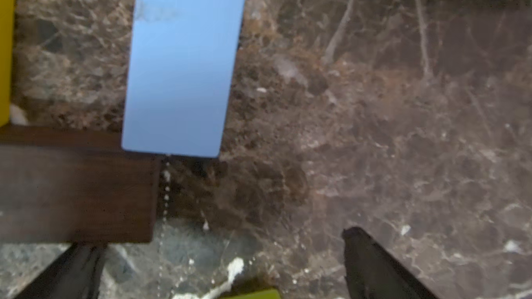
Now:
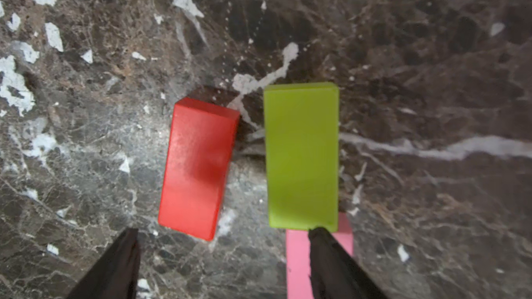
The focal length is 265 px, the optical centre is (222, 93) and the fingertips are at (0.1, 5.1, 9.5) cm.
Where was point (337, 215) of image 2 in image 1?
out of view
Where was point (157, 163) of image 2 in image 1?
out of view
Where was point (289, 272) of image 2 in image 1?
out of view
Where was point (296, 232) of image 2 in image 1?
out of view
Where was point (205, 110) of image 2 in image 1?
out of view
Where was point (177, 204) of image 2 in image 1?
out of view
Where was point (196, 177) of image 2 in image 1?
out of view
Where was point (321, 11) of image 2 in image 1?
[266, 227]
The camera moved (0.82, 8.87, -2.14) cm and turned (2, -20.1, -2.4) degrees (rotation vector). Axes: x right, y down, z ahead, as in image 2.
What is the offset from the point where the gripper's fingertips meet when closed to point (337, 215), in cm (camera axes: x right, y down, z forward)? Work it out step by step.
Same point in image 1: out of view, so can't triangulate
Depth ≈ 11.4 cm
Right of the camera ≈ 4.9 cm
Down from the camera ≈ 4.9 cm
Offset = (right, down, depth) - fingertips = (4.9, 4.9, 11.4) - (0.1, 5.1, 9.5) = (4.8, -0.2, 1.9) cm
If I closed now, would that point be between the fingertips? no
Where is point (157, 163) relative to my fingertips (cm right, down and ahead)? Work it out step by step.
Same point in image 1: out of view, so can't triangulate
Depth ≈ 14.4 cm
Right of the camera ≈ -3.6 cm
Down from the camera ≈ 3.6 cm
Offset = (right, down, depth) - fingertips = (-3.6, 3.6, 14.4) - (0.1, 5.1, 9.5) = (-3.7, -1.5, 4.9) cm
If I closed now, would that point be between the fingertips? no
